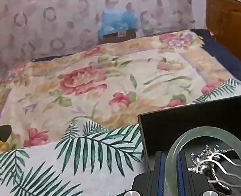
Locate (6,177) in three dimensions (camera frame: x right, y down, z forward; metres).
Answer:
(-0.173, 0.108, 0.239)

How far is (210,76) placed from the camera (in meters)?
0.856

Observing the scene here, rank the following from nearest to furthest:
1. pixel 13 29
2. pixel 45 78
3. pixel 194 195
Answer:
pixel 194 195
pixel 45 78
pixel 13 29

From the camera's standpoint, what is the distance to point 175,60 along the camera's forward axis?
104.6 cm

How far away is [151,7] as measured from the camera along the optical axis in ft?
6.038

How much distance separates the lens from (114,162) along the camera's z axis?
0.233m

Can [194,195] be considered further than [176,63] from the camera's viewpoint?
No

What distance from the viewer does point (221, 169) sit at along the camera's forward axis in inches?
6.88

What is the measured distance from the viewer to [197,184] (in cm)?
8.3

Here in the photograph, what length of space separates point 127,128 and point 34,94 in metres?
0.876

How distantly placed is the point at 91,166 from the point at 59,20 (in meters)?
1.861

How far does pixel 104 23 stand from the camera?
1.880 m

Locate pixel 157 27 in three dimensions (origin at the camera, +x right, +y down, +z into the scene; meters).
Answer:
(0.353, -0.736, 1.946)

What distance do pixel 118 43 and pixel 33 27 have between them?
3.437ft

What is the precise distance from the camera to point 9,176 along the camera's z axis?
24.0cm

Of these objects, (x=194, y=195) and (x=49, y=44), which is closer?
(x=194, y=195)

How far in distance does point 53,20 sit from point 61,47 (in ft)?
0.945

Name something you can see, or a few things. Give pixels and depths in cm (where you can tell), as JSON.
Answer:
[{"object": "silver hair comb", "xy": [212, 163], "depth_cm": 18.1}, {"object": "black jewelry box", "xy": [157, 129], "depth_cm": 21.1}, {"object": "pale green jade bangle", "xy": [216, 138]}]
